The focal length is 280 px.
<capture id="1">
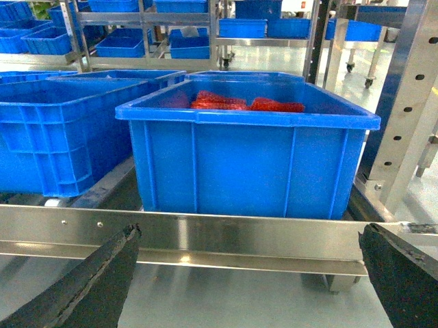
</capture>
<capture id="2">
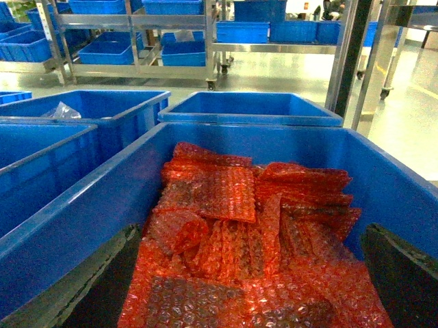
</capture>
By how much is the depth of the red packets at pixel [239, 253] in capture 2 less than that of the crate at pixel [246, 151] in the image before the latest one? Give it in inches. 2.8 inches
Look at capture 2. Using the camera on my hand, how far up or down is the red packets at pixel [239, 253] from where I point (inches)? 6.5 inches down
